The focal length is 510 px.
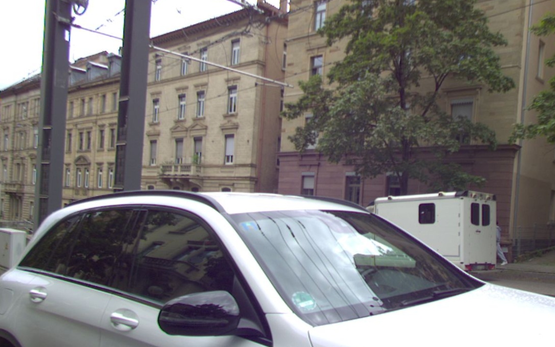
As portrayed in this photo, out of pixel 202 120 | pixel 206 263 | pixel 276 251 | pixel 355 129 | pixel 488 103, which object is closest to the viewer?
pixel 276 251

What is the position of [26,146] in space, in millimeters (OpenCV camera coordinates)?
(-29188, -2884, 62148)

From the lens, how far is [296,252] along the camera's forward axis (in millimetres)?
3598

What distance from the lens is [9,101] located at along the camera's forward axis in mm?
67189

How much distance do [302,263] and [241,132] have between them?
1254 inches

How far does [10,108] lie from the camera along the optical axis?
2636 inches

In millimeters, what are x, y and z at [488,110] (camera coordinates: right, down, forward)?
(9629, -2798, 23033)

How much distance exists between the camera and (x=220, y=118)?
37.0m

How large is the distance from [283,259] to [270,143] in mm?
32079

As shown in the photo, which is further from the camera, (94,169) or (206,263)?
(94,169)

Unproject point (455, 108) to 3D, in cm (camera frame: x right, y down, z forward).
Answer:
(855, -304, 2434)

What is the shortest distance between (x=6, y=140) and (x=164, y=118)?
119 feet

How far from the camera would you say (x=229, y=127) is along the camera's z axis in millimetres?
35895

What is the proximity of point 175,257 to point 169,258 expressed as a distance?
0.05 meters

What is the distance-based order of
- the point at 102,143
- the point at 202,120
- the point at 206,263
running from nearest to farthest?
the point at 206,263 < the point at 202,120 < the point at 102,143

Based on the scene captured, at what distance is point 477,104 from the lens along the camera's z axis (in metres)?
23.4

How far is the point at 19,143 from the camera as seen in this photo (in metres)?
64.6

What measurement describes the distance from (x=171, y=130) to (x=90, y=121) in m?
13.6

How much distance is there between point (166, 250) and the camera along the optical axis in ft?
12.6

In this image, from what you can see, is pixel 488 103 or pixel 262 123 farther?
pixel 262 123

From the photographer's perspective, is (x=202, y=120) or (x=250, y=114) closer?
(x=250, y=114)

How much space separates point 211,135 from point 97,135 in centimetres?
1737

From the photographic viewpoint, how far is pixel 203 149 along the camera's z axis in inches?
1497
